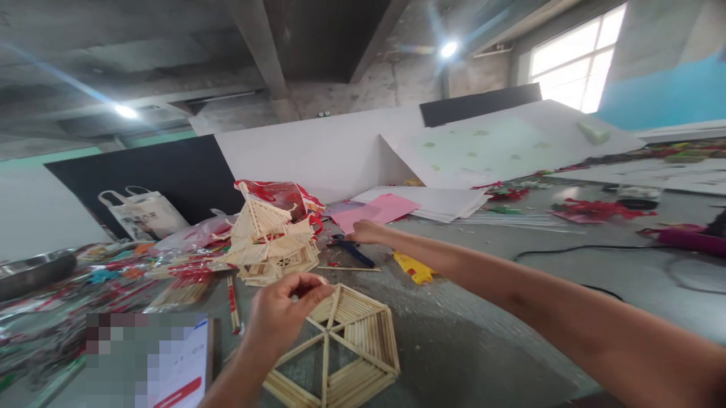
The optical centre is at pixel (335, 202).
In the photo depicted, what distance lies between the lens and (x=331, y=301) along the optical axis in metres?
0.31

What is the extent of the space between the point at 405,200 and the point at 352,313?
52.8cm

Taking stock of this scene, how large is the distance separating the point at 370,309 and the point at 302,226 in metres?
0.28

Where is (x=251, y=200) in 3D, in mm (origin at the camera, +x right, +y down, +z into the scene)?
(-185, -7, 393)

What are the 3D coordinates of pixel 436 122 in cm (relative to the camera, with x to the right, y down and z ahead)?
(57.1, -60.1, 100.8)

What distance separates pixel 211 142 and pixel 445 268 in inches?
42.97

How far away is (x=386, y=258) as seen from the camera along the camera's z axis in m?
0.41

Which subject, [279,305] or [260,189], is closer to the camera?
[279,305]

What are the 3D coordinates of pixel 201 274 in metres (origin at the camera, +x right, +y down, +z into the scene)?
(-0.349, 0.250, 0.464)

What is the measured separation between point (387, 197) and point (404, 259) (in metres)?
0.43

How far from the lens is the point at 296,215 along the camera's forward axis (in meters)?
0.75

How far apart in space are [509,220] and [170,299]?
33.54 inches

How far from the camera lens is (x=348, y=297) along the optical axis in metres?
0.32

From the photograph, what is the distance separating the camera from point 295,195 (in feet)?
2.37

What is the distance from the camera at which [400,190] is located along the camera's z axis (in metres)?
0.84

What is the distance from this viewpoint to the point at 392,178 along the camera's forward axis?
104.4 cm

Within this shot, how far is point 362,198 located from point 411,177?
33.6cm

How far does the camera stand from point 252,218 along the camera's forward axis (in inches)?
14.59

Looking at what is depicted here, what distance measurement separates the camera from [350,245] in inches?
19.23
